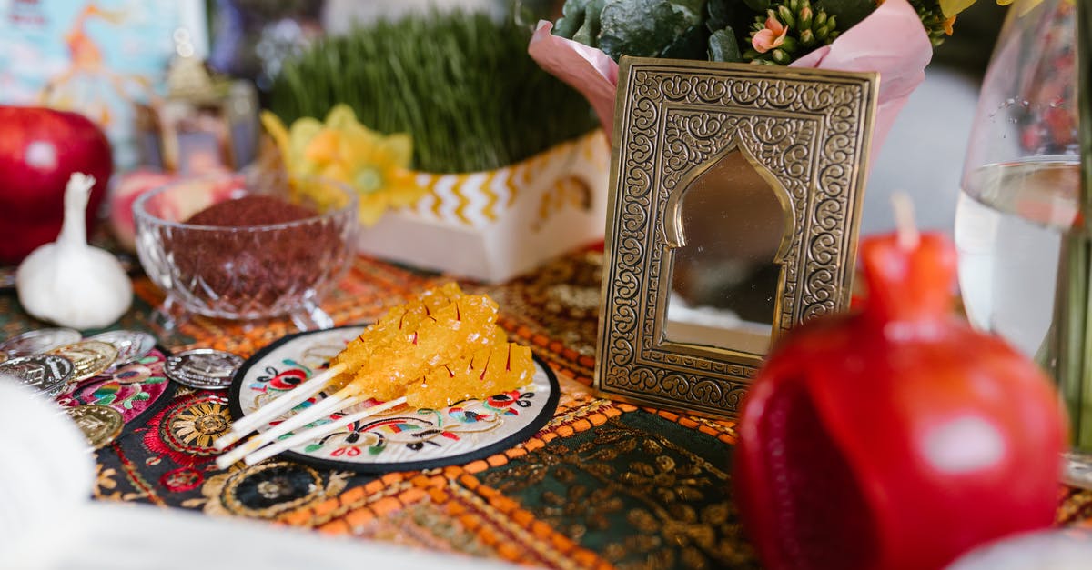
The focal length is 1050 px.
how far away is the gold coin @ 87,357 from the camera in this shot
42.0 centimetres
Next, the distance between the gold coin @ 87,357 and the green wheatgrass @ 439,91.
21.0 centimetres
How far back from the lens is the silver coin @ 203,368?
42.1 centimetres
What's the range from the camera to the green wheatgrass @ 439,91?
52.6 centimetres
Which one's nearer, the glass bowl @ 245,248 or pixel 663,88?
Pixel 663,88
I want to know how far pixel 235,488 is from the silver coin @ 203,368.
8.6 centimetres
Please tell me the depth of pixel 544,113 as seen from the camera.
53.9 centimetres
